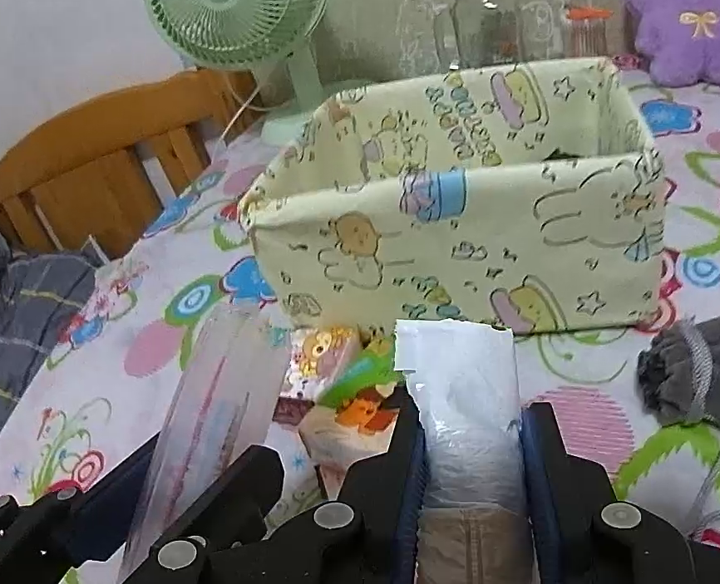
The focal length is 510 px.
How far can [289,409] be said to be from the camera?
24.9 centimetres

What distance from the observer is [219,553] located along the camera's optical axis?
0.08 meters

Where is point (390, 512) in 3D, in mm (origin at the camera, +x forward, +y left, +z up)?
(80, -4, -37)

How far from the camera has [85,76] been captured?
0.81 metres

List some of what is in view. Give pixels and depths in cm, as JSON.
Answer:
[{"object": "grey drawstring pouch", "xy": [714, 380], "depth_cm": 15.8}, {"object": "purple plush", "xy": [689, 7], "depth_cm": 40.2}, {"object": "green-orange pack", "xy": [353, 392], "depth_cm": 22.5}]

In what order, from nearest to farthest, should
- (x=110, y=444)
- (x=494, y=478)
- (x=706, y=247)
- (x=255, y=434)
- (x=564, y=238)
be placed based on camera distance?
1. (x=494, y=478)
2. (x=255, y=434)
3. (x=564, y=238)
4. (x=706, y=247)
5. (x=110, y=444)

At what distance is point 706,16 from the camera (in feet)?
1.30

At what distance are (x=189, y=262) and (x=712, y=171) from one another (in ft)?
1.44

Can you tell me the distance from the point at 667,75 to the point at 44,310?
42.42 inches

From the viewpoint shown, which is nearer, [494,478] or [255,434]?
[494,478]

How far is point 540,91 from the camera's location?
0.30 metres

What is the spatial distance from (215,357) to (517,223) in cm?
13.1

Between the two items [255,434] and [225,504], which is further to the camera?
[255,434]

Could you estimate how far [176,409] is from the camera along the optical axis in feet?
0.46

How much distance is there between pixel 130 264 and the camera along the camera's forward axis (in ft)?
1.60

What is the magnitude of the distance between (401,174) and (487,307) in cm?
15.9

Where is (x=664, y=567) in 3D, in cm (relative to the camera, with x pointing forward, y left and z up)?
(5.6, -4.1, -4.0)

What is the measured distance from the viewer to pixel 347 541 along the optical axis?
75mm
